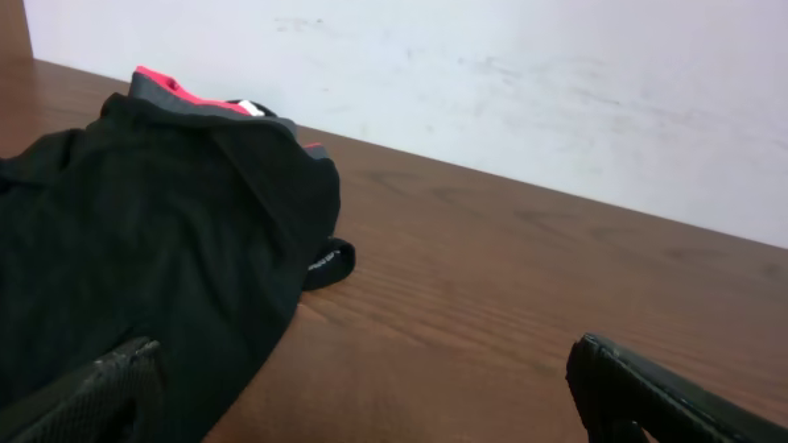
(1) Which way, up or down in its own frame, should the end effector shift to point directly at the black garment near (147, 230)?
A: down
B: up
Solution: A
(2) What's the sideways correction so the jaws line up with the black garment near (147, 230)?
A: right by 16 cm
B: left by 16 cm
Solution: B
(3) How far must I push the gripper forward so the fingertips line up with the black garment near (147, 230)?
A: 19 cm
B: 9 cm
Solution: A
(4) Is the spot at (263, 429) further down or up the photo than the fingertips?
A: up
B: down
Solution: B
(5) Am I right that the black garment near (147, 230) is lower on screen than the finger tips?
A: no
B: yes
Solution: A
